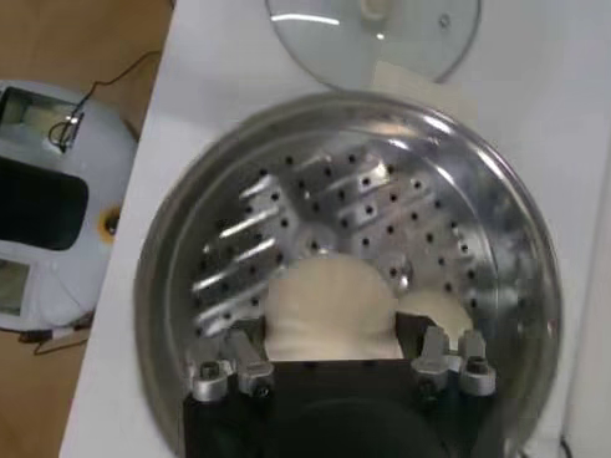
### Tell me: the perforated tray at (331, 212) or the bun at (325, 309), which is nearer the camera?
the bun

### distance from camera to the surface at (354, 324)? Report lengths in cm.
22.2 centimeters

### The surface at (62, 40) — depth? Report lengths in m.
1.216 meters

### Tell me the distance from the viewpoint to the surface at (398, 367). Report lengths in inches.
6.3 inches

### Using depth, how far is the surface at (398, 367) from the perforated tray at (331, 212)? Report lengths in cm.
20.5 centimeters

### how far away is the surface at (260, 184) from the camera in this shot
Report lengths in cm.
34.9 centimeters

